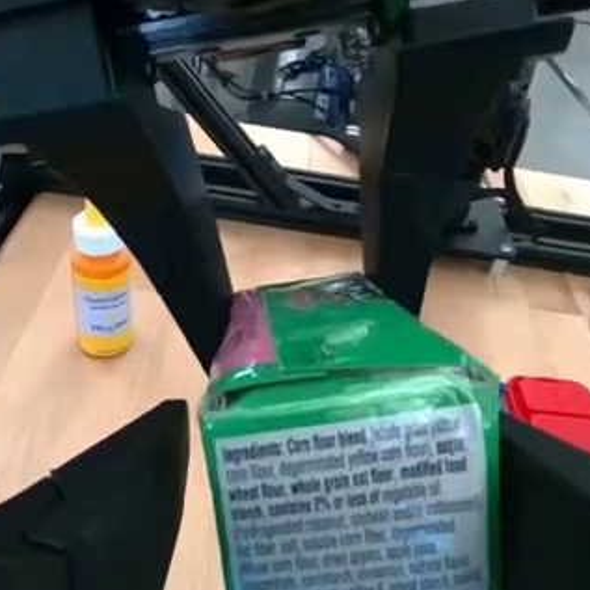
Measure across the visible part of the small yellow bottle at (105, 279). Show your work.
Actual size ≈ 3.3 cm
Opposite edges: (71, 279), (129, 279)
Size in the image = 129 - 71 = 58 px
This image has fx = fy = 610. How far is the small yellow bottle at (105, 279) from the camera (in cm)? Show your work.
Depth = focal length × actual size / size in the image = 610 × 3.3 / 58 = 34.7 cm
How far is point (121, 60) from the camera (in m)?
0.107
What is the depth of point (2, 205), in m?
0.484
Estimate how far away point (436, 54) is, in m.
0.097
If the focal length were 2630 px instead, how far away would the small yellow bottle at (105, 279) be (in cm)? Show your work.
Depth = focal length × actual size / size in the image = 2630 × 3.3 / 58 = 149.6 cm
